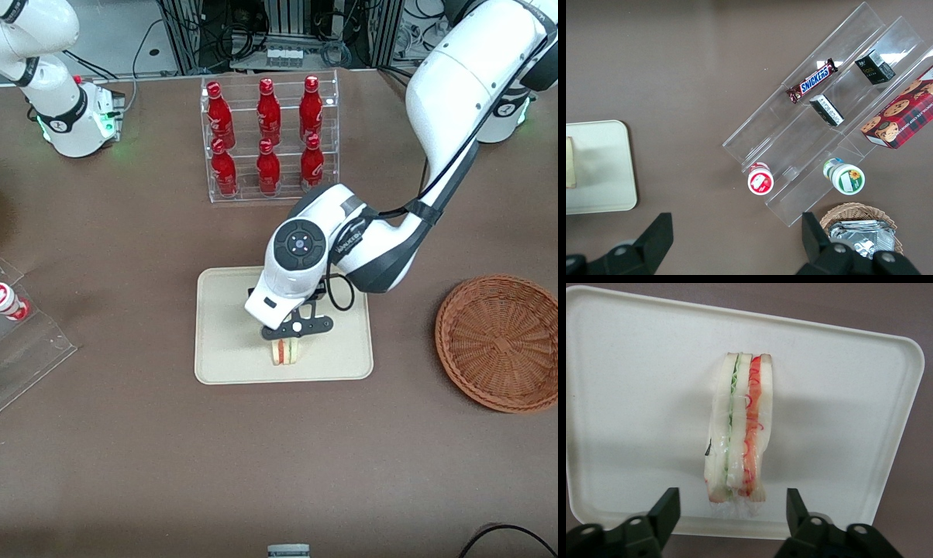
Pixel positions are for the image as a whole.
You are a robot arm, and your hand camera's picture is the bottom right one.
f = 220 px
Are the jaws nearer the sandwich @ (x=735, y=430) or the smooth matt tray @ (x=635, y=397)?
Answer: the sandwich
